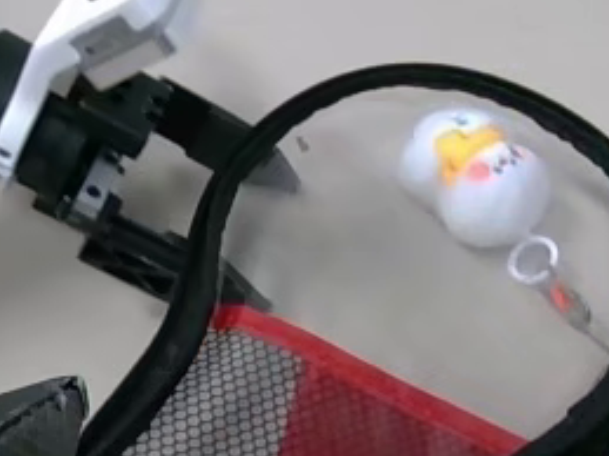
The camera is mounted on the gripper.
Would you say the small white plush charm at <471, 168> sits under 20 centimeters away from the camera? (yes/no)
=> No
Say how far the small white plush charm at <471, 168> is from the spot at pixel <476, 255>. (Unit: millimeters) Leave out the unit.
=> 38
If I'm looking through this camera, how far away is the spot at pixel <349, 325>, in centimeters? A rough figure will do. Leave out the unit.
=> 37
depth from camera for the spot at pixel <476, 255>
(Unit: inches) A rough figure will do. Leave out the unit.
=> 16
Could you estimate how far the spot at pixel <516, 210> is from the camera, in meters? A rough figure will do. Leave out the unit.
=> 0.40
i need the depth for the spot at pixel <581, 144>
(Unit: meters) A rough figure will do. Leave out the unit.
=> 0.42
